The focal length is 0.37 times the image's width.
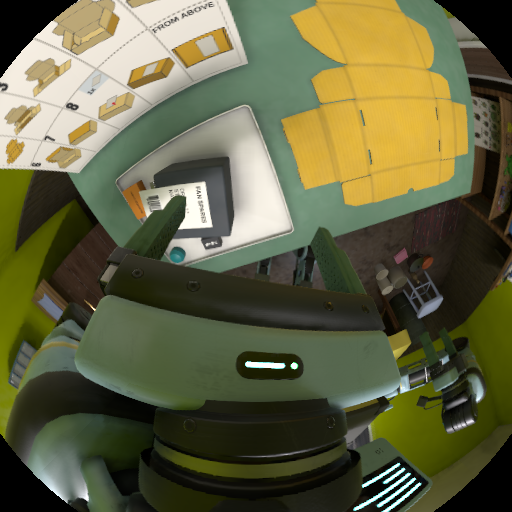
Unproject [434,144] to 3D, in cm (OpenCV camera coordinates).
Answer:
(39.9, -24.9, 22.7)

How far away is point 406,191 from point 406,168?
5.6 centimetres

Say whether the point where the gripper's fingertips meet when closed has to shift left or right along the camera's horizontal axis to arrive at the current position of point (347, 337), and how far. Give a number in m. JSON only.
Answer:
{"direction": "right", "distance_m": 0.035}

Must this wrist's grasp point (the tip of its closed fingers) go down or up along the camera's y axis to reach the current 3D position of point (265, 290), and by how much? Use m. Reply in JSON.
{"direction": "down", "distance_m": 0.041}

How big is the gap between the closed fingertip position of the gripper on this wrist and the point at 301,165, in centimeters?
21.5

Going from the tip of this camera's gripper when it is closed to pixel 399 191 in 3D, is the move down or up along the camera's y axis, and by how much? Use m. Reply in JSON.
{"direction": "up", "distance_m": 0.115}

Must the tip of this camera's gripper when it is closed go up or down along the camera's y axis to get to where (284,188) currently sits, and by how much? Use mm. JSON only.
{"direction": "up", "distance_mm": 97}

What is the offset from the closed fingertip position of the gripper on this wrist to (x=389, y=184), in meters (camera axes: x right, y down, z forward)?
(0.286, -0.123, 0.158)

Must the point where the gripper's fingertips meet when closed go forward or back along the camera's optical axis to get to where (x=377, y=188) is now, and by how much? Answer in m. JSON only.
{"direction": "forward", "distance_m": 0.167}

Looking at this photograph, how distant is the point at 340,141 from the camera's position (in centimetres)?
26.5

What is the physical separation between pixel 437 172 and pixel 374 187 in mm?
209

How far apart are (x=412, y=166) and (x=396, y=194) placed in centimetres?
7.9

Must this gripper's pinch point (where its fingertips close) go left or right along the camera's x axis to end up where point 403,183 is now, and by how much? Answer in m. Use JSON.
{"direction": "right", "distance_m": 0.327}

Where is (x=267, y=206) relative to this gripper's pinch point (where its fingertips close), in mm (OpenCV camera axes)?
(25, -66, 201)

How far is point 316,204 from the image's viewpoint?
35.1 cm

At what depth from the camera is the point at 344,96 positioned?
20.9cm

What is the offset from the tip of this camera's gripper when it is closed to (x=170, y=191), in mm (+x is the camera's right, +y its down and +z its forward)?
(-125, -68, 100)

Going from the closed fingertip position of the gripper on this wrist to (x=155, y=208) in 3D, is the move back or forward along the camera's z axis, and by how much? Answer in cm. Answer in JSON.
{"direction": "forward", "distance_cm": 11.7}

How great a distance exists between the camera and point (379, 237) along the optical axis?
4.450 feet

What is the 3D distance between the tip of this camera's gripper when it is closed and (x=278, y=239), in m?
0.26
